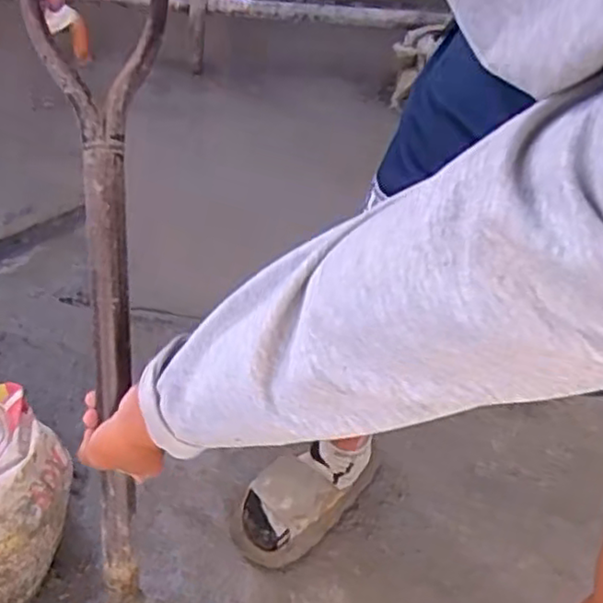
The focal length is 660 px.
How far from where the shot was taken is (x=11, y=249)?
1.509 meters

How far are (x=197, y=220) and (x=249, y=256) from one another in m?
0.230

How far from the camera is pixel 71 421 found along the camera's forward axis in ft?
3.650

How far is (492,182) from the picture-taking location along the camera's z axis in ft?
0.693

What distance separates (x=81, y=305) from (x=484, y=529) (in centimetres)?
88.9

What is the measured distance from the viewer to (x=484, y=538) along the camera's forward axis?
3.406 ft

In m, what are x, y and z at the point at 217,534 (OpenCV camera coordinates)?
(-0.126, 0.360, 0.970)

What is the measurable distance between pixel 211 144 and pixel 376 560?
66.13 inches

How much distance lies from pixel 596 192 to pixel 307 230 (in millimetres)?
2301

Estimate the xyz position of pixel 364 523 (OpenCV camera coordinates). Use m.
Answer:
(0.098, 0.348, 1.023)

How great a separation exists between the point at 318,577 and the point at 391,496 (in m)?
0.192

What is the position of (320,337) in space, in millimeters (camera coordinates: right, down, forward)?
(7, 17, 304)

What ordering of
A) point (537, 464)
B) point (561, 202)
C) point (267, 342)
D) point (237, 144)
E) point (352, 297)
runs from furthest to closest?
point (237, 144), point (537, 464), point (267, 342), point (352, 297), point (561, 202)

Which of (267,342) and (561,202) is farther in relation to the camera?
(267,342)

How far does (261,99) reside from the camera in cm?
241.4

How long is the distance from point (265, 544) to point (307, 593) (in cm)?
9.1

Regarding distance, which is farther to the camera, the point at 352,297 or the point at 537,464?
the point at 537,464

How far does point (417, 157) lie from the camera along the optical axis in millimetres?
568

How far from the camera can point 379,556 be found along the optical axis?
982 millimetres

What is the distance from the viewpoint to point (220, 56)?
2322mm

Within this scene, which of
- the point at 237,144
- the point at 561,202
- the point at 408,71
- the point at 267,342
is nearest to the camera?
the point at 561,202

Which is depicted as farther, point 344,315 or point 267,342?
point 267,342

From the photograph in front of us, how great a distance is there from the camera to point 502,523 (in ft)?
3.481
